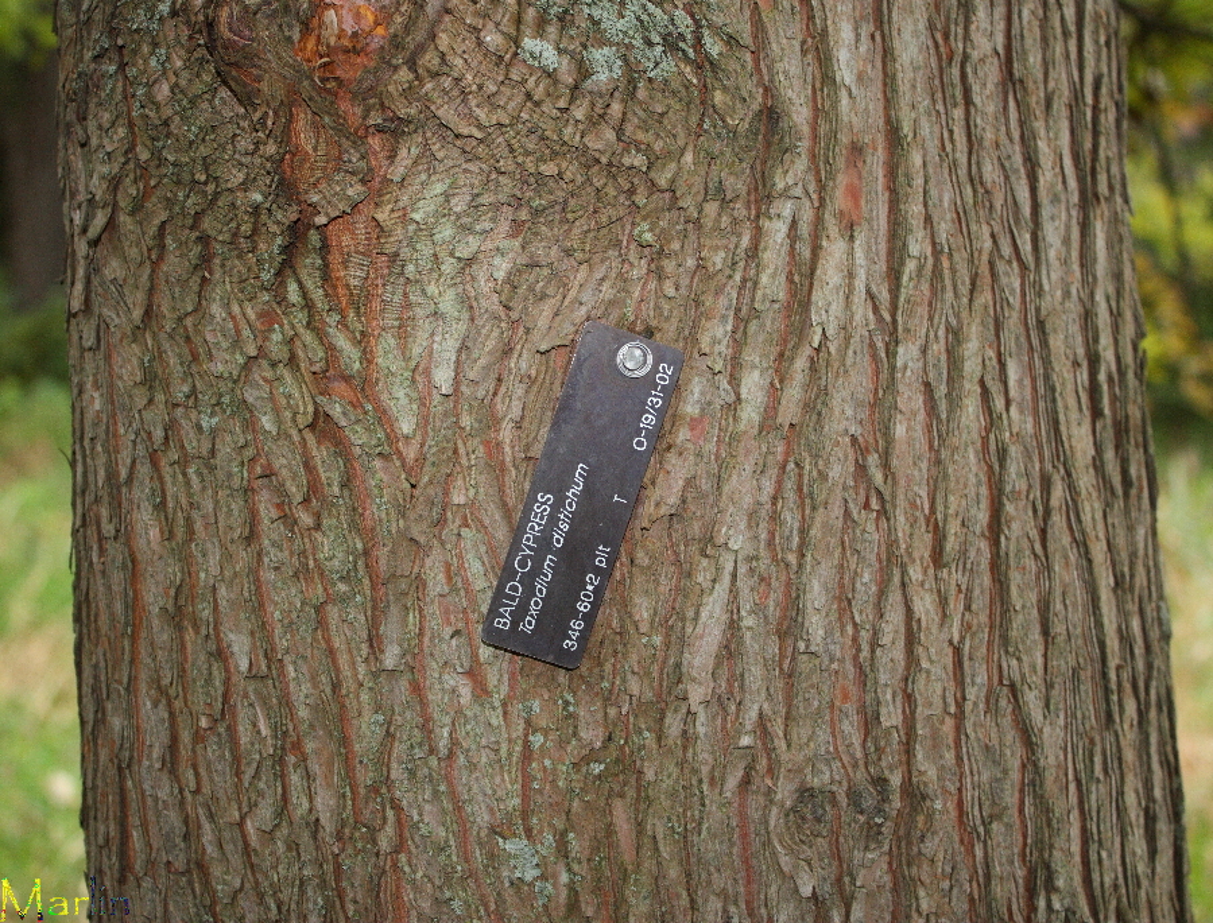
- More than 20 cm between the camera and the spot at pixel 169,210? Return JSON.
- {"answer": true}
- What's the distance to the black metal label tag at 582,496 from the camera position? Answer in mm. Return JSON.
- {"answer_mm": 346}
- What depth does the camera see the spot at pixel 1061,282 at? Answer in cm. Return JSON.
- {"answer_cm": 38.3}
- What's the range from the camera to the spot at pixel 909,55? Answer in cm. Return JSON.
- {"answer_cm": 36.4}
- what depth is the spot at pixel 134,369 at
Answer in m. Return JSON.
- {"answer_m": 0.358}
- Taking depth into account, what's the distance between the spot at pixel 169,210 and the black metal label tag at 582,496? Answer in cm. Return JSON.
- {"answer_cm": 13.2}
